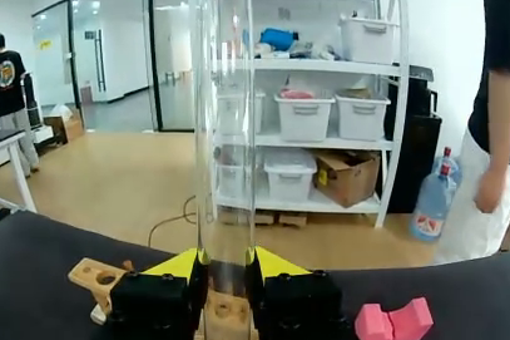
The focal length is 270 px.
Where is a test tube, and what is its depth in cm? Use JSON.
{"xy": [223, 65], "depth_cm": 9.0}
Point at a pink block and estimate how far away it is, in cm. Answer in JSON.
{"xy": [374, 329], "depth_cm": 19.8}
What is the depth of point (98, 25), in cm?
346.8
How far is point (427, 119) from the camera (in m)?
1.318
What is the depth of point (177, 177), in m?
2.354
